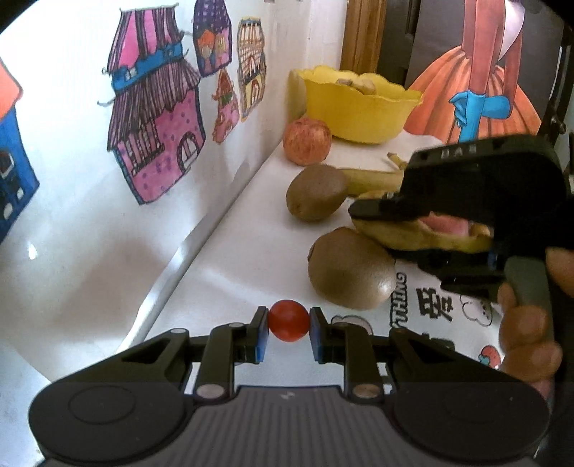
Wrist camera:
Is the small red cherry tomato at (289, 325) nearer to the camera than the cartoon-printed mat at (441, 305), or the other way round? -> The small red cherry tomato.
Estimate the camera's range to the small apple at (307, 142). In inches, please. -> 11.6 inches.
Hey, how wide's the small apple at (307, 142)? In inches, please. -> 2.4 inches.
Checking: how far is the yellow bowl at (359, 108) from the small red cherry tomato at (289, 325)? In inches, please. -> 12.3 inches.
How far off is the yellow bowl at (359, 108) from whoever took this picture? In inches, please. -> 12.5 inches.
